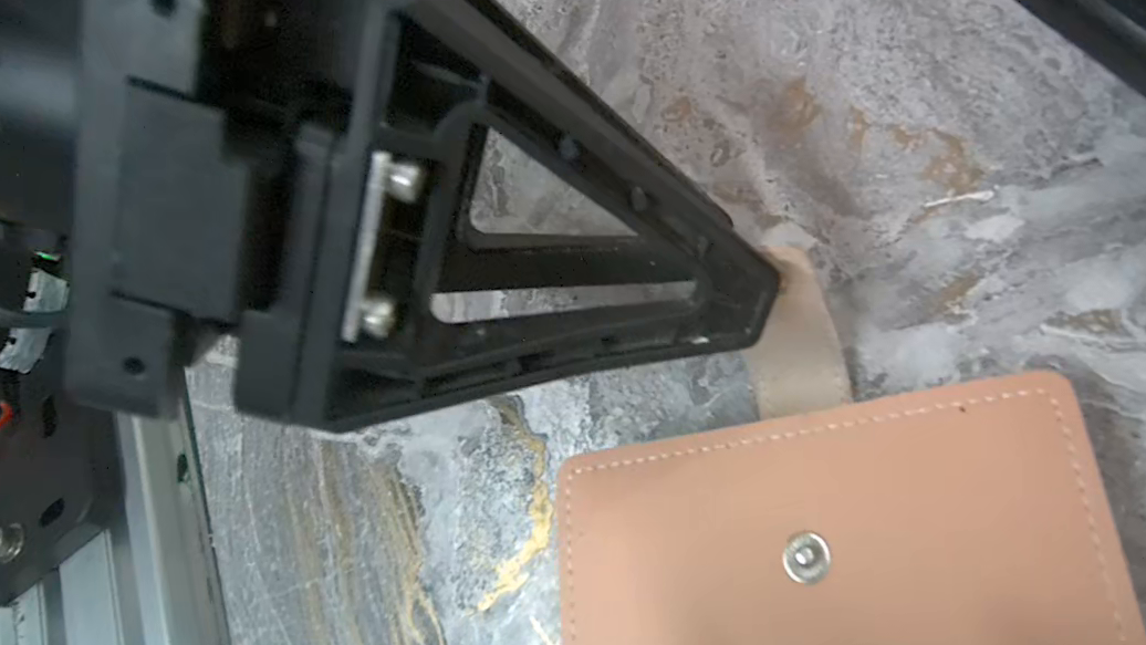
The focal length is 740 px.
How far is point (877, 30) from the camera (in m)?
0.198
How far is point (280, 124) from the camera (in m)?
0.104
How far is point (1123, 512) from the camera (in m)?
0.144
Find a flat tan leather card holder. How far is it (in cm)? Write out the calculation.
Position in the image: (878, 599)
Edges: (558, 564), (1125, 560)
Span in pixels = sqrt((1125 - 558)^2 + (564 - 560)^2) = 567 px
Physical span ≈ 10.5 cm
Depth = focal length * physical span / span in pixels = 740 * 10.5 / 567 = 13.7 cm
